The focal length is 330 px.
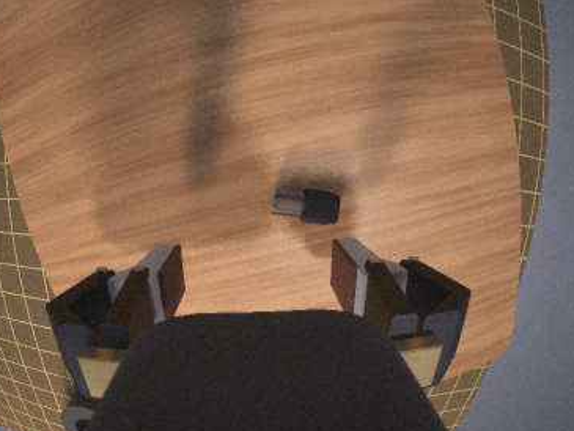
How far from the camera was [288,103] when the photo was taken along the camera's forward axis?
0.157 meters

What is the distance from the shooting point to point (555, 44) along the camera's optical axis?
3.330 ft

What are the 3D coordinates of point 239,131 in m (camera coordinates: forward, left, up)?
(0.158, 0.023, 0.042)

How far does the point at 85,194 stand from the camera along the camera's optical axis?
0.158m

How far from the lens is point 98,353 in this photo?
7.0 centimetres

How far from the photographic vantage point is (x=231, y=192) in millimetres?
165

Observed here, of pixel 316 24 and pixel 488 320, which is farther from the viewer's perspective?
pixel 488 320

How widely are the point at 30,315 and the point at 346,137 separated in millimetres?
234

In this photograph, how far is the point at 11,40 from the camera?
130 millimetres

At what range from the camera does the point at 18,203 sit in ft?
0.510

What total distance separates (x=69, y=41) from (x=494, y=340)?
0.343 meters

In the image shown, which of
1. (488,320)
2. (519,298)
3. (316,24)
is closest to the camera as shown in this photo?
(316,24)

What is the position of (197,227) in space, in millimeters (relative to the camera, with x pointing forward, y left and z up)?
(168, 47, -6)

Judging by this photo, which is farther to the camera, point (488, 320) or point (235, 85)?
point (488, 320)

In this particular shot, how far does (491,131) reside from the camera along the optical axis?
0.168 m

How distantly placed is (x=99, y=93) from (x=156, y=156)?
4.8 cm

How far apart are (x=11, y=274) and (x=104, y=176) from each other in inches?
4.20
